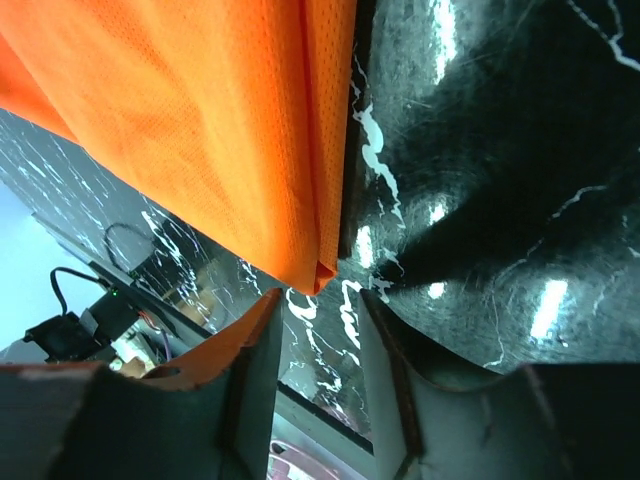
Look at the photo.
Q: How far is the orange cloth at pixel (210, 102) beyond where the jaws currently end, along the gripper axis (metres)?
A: 0.017m
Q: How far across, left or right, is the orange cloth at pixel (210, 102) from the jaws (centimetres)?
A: Left 2.9cm
